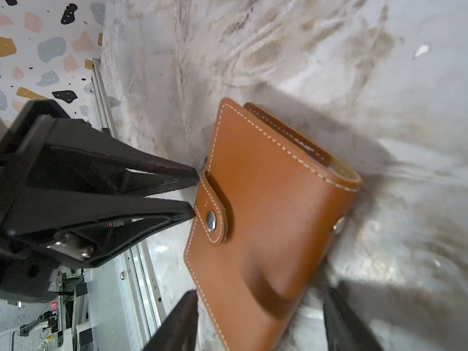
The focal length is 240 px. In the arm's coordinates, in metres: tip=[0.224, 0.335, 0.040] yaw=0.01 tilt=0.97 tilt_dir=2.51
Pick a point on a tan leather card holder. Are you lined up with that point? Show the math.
Tan leather card holder: at (277, 191)
Going straight down, the gripper lands at: (265, 299)
Offset right in the picture ≈ 0.010 m
Offset up in the picture ≈ 0.041 m
Picture right, in the arm's axes = (cos(yaw), sin(yaw)) = (cos(0.01), sin(0.01)) = (1.000, 0.010)
Picture up, in the arm's axes = (-sin(yaw), cos(yaw)) = (-0.010, 1.000)
Move = offset right × picture right + offset up × picture up = 0.010 × (1.000, 0.010) + 0.041 × (-0.010, 1.000) = (0.010, 0.041) m
New position = tip + move = (0.224, 0.335) + (0.010, 0.041) = (0.234, 0.376) m
Length of the move = √(0.010² + 0.041²) = 0.042 m
Lined up (within 0.02 m)? 0.042 ≥ 0.02, so no
